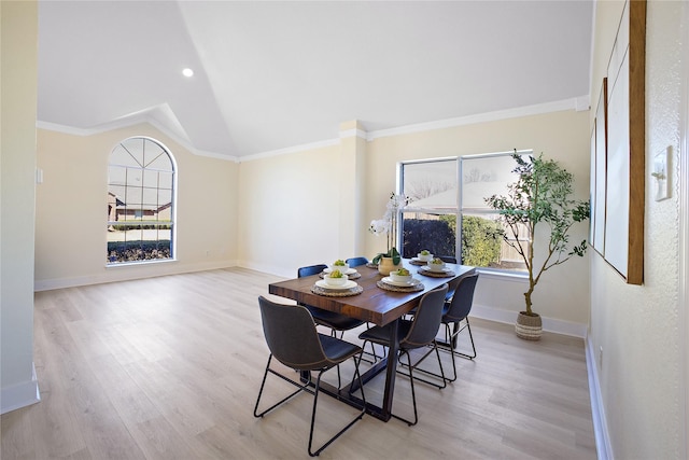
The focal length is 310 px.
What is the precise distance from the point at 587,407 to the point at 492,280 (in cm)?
194

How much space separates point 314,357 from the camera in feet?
5.77

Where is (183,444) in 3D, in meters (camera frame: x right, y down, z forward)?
(-0.93, 1.23, 1.81)

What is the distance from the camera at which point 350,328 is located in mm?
2461

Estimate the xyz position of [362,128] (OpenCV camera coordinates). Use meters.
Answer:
(0.29, -1.64, 5.10)

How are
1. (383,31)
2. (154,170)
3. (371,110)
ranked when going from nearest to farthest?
(383,31)
(371,110)
(154,170)

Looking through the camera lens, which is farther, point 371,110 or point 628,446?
point 371,110

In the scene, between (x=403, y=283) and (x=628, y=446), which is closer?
(x=628, y=446)

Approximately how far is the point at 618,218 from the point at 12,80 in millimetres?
3496

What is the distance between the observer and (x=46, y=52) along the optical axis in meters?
4.09

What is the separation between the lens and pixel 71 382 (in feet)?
7.90

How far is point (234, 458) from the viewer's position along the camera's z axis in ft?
5.62

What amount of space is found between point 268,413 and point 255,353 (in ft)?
3.03

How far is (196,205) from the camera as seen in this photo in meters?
6.91

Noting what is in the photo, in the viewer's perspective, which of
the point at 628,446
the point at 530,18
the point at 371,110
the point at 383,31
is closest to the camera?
the point at 628,446

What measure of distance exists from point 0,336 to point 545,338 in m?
4.68

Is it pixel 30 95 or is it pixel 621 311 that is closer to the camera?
pixel 621 311

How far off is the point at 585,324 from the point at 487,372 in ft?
5.32

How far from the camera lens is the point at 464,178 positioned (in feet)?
14.3

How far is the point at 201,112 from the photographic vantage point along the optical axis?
587 centimetres

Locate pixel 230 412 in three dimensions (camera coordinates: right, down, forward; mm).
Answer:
(-759, 1216, 2100)

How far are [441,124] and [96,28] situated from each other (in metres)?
4.68

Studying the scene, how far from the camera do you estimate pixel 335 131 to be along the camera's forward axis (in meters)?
5.46
